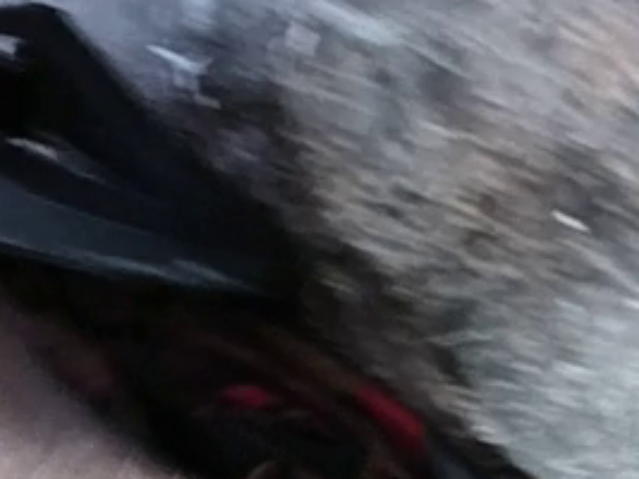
nearer of the point at (589, 281) and the point at (15, 420) = The point at (589, 281)
range the point at (379, 281) to the point at (29, 238) = 5cm
the point at (379, 281) distance from lens = 11cm
